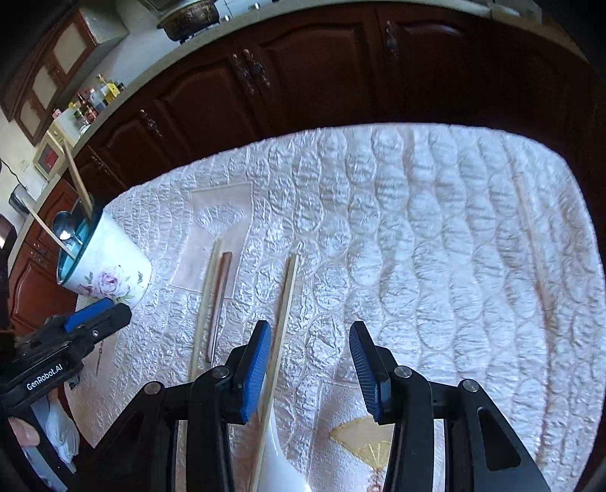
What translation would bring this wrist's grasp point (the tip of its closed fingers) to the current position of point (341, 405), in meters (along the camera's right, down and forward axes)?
(0.024, 0.059, 0.013)

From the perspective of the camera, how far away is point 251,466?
13.1 centimetres

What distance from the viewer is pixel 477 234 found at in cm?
16.3

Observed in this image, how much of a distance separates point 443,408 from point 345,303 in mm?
123

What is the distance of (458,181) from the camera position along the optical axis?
0.17 meters

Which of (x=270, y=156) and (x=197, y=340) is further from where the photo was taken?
(x=270, y=156)

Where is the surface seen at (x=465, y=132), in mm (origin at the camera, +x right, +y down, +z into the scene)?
(164, -140, 166)

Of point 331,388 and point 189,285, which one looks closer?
point 331,388

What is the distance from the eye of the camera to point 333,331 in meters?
0.17

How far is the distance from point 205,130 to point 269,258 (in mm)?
733

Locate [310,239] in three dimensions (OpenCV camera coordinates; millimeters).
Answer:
(5, -28, 218)

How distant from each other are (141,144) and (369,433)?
1073mm

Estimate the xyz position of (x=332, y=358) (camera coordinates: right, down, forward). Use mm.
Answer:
(20, 65, 162)

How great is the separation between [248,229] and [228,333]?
11.2 centimetres

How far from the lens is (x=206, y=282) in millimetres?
231

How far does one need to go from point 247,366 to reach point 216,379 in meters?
0.01

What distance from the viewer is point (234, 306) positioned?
0.21 meters

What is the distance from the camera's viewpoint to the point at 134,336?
230mm

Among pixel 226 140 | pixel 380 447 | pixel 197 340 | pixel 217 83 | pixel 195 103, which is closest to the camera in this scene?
pixel 380 447

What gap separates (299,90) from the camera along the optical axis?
1.832ft

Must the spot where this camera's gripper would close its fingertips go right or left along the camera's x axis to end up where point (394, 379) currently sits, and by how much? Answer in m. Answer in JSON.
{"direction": "right", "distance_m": 0.031}

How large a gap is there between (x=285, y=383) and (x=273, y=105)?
75.9 centimetres

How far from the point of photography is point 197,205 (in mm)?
274

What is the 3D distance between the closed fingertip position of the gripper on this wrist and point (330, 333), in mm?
49

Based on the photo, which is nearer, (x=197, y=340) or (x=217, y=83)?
(x=197, y=340)

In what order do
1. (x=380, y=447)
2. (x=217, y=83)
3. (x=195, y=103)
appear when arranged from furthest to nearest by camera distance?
1. (x=195, y=103)
2. (x=217, y=83)
3. (x=380, y=447)

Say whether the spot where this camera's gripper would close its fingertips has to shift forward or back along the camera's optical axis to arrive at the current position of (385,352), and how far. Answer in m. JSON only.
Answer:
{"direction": "back", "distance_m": 0.038}
